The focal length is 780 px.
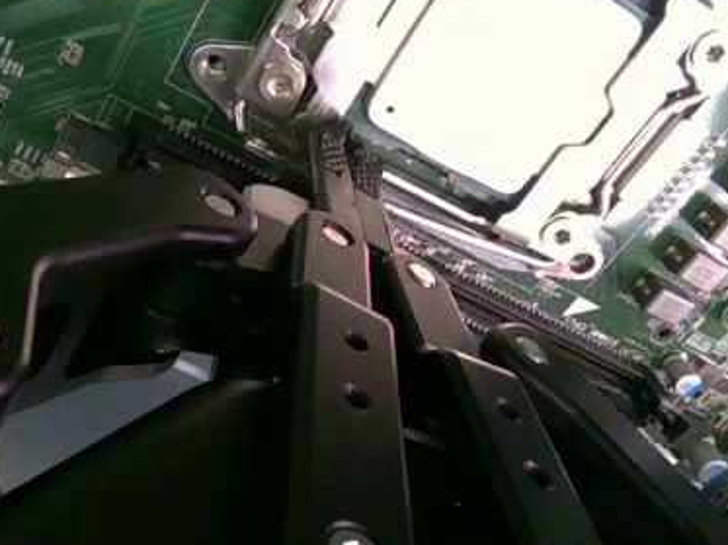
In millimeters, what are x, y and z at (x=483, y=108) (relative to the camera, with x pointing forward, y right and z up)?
(152, 23, 32)

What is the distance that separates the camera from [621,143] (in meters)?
0.16

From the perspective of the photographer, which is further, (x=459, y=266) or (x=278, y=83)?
(x=459, y=266)

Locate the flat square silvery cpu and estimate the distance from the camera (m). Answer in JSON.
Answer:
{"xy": [520, 51], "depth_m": 0.147}

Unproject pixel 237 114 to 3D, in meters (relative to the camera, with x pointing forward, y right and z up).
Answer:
(0.149, -0.025, 0.031)

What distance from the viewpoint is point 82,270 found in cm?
8.7

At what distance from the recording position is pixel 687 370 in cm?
19.7

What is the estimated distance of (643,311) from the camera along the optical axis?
193 mm

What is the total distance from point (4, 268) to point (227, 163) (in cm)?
8.4

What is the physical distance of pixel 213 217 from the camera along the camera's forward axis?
0.353 feet

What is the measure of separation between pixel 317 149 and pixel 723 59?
79 mm

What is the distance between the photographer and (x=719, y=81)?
0.16m

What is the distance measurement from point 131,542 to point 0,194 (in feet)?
0.15

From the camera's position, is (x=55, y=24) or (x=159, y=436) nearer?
(x=159, y=436)

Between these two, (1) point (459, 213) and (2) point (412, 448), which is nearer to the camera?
(2) point (412, 448)

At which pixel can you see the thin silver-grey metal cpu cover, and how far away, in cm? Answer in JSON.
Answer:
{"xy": [315, 4], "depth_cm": 13.7}

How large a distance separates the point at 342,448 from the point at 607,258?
12.3cm

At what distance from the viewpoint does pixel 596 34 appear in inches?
5.79

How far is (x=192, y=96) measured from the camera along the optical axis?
15.1 cm
